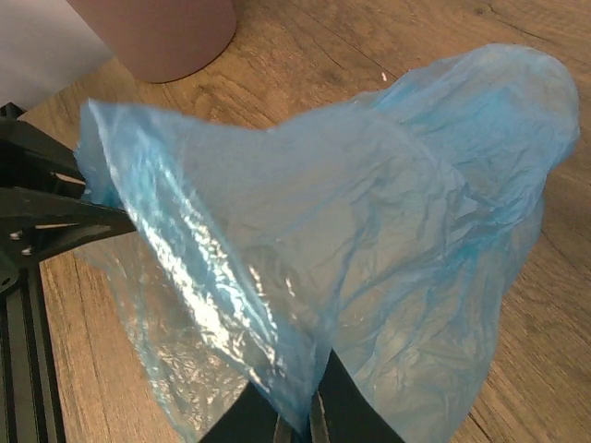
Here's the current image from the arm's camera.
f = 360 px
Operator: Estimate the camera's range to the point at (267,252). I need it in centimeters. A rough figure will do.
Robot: Roughly 22cm from the viewpoint.
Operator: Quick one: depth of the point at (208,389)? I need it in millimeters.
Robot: The camera is 293mm from the point at (208,389).
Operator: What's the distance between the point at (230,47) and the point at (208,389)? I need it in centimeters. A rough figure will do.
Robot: Roughly 46cm in a straight line.
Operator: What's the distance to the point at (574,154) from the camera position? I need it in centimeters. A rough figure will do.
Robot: 31cm.
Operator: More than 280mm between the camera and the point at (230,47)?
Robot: yes
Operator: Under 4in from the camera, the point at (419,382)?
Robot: no
